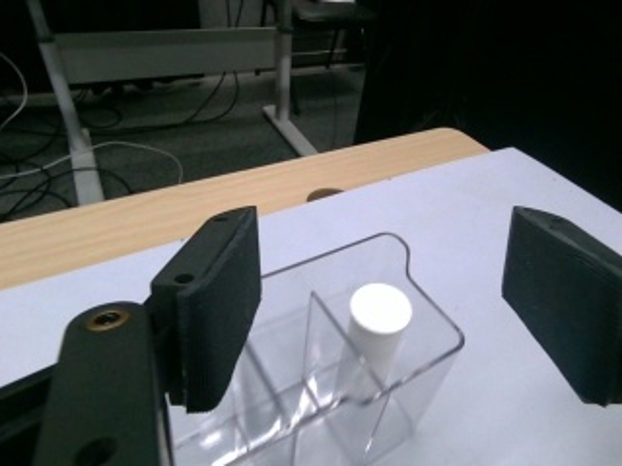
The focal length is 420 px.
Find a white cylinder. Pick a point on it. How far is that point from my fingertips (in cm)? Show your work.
Where the fingertips would meet: at (391, 261), depth: about 11.4 cm
White cylinder: at (380, 315), depth: about 18.4 cm
Ahead = object depth - fingertip depth = 18.4 - 11.4 = 7.0 cm
Right of the fingertips: about 0.1 cm
Down from the fingertips: about 2.8 cm
Total distance = sqrt(ahead^2 + right^2 + down^2) = sqrt(7.0^2 + 0.1^2 + 2.8^2) = 7.5 cm
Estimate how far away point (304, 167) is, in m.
0.45
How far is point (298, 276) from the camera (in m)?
0.18
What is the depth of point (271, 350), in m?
0.19
